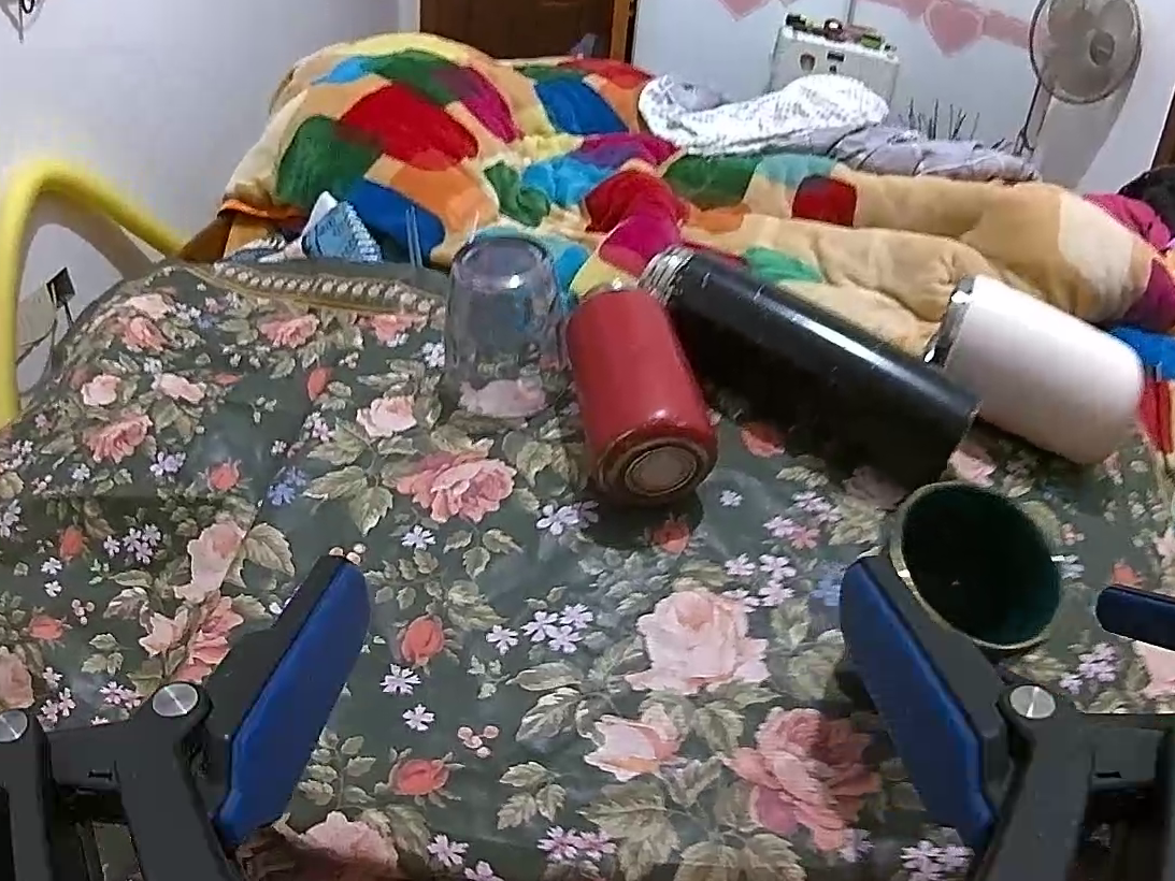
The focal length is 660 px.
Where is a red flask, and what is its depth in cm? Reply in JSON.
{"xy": [642, 405], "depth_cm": 29.1}
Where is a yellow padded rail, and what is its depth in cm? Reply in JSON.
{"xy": [92, 187], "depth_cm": 97.5}
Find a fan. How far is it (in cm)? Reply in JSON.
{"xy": [1084, 41], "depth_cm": 124.5}
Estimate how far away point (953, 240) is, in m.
0.705
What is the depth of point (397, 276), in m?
0.582
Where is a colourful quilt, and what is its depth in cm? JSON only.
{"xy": [444, 143], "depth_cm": 72.6}
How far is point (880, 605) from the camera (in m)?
0.096
